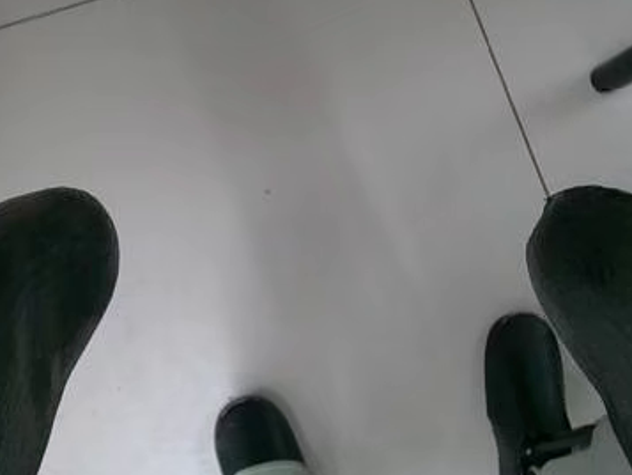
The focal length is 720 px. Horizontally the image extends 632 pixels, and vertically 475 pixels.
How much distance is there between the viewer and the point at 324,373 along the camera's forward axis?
662mm

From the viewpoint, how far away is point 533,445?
64.9cm

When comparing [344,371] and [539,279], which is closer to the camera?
[539,279]

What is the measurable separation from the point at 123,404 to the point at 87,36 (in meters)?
0.34

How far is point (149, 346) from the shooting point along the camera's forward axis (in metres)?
0.65

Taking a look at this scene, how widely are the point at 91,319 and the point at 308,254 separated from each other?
576 millimetres

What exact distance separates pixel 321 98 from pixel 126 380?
314 mm

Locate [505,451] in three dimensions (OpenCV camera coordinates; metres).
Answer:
(0.169, 0.190, 0.677)

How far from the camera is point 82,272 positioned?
90 millimetres

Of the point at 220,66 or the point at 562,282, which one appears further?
the point at 220,66

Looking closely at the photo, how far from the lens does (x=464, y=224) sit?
2.275ft

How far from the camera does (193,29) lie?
675mm

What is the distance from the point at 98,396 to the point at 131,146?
8.84 inches

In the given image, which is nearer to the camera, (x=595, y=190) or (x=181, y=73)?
(x=595, y=190)

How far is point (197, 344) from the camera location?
0.65m

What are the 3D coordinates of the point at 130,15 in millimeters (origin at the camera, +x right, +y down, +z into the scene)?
(-178, -213, 669)

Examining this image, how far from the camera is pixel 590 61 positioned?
734mm
